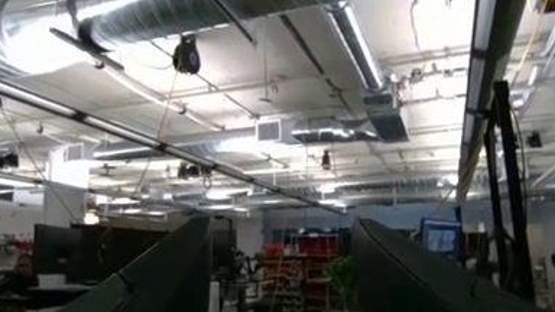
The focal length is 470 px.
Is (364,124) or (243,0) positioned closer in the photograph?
(243,0)

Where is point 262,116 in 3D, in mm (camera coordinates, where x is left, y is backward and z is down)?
(194, -5679, -479)

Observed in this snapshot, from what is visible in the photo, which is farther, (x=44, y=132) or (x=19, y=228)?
(x=44, y=132)

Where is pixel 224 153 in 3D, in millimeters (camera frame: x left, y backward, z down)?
(674, -5883, -25)

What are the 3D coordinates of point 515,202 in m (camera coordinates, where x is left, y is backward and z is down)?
(-0.818, -1.662, 0.163)

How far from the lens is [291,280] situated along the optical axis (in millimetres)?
5856

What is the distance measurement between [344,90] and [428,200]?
74.02 inches

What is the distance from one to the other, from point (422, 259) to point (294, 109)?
17.564ft

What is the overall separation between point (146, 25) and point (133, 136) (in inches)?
93.02

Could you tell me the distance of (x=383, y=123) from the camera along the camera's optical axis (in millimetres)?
5180

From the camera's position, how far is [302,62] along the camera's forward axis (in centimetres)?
440.4

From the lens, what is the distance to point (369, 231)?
0.10m

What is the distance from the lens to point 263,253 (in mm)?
5947

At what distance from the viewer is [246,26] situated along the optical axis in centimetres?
381.2

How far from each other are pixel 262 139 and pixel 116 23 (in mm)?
2877

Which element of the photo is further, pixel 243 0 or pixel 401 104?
pixel 401 104

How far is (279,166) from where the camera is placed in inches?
232.49

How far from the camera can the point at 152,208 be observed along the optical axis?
585.0cm

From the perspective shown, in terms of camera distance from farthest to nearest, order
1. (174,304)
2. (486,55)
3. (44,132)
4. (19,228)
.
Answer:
(44,132), (19,228), (486,55), (174,304)

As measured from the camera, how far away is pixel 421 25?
3711 mm

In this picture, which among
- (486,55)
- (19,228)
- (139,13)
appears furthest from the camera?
(19,228)

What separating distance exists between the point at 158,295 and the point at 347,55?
4.25m

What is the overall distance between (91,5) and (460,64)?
121.95 inches
